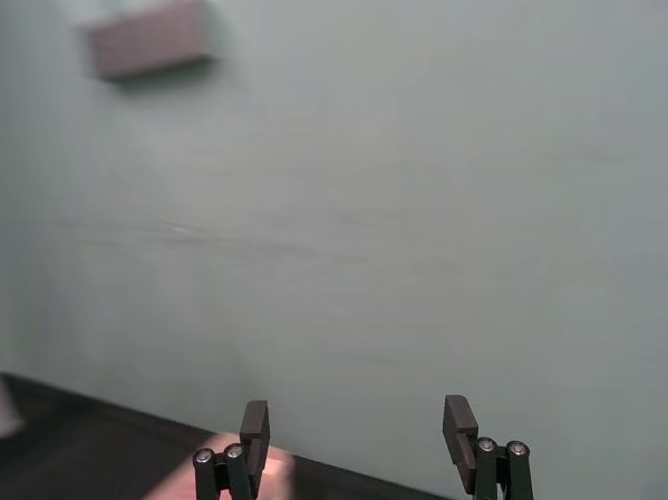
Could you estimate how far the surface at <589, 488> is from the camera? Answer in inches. Depth: 25.6 in.
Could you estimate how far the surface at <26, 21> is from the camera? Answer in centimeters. Somewhere near 87.3 cm.
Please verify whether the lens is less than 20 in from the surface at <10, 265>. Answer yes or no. no
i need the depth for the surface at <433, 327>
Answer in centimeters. Roughly 68.8 cm from the viewpoint.
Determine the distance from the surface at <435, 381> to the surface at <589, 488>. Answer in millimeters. Roughly 270 mm.
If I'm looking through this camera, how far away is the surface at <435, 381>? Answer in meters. The surface at <435, 381> sits about 0.712 m away.
